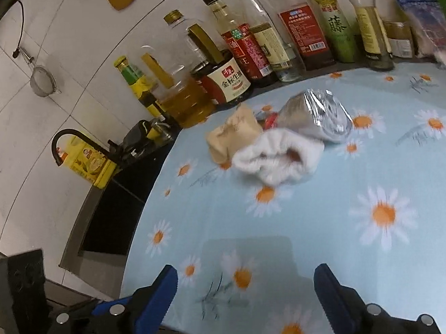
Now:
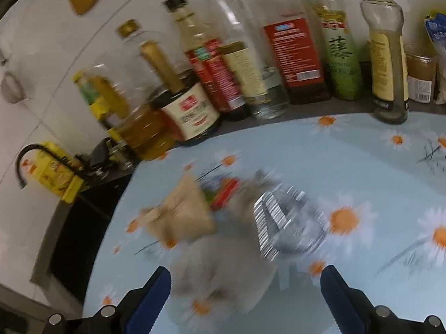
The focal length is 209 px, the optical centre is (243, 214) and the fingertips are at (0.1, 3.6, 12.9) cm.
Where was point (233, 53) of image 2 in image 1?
[261, 31]
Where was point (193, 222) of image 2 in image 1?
[251, 134]
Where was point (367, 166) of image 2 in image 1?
[370, 94]
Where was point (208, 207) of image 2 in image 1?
[261, 127]
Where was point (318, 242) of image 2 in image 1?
[349, 130]
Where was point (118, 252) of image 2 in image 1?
[170, 194]
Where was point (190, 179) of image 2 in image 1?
[245, 107]
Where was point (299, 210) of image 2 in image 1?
[331, 101]
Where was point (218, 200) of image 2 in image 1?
[267, 123]
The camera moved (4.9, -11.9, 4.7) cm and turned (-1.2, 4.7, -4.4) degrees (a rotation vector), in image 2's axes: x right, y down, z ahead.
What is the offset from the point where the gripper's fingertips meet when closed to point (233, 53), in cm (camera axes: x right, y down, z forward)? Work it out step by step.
In image 1: (261, 31)
Lens distortion: too large to triangulate
Depth ≈ 20.7 cm
Right of the camera ≈ -1.4 cm
Down from the camera ≈ -20.6 cm
From the fingertips = (right, down, depth) - fingertips = (-1.4, -20.6, 20.7) - (0.1, 3.6, 12.9) = (-1.5, -24.2, 7.8) cm
Would the fingertips close on that exact spot? no
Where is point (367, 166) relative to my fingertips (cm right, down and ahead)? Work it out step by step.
In image 1: (370, 94)
Lens distortion: too large to triangulate
Depth ≈ 19.4 cm
Right of the camera ≈ 13.4 cm
Down from the camera ≈ -5.3 cm
From the fingertips = (right, down, depth) - fingertips = (13.4, -5.3, 19.4) - (0.1, 3.6, 12.9) = (13.3, -8.9, 6.5) cm
Would the fingertips close on that exact spot? no
